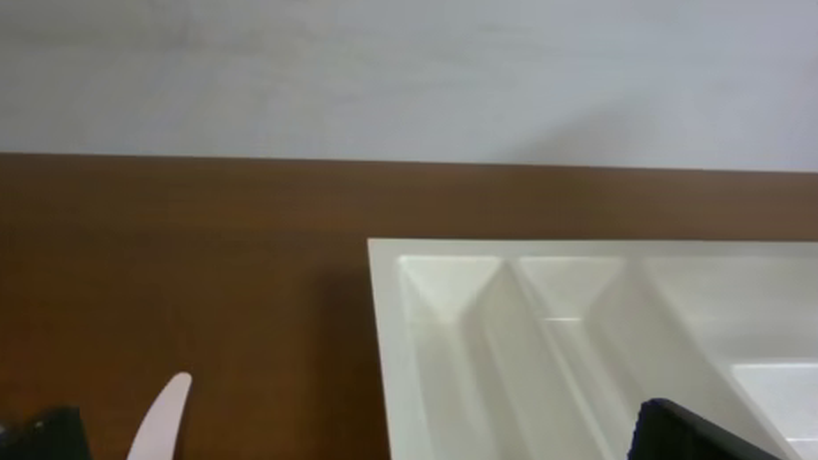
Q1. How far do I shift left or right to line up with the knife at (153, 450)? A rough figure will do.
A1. Something like 0.10 m to the left.

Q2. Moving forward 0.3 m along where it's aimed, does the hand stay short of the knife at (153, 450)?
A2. Nope

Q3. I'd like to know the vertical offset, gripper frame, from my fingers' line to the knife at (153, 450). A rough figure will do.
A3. Around 0.15 m down, I think.

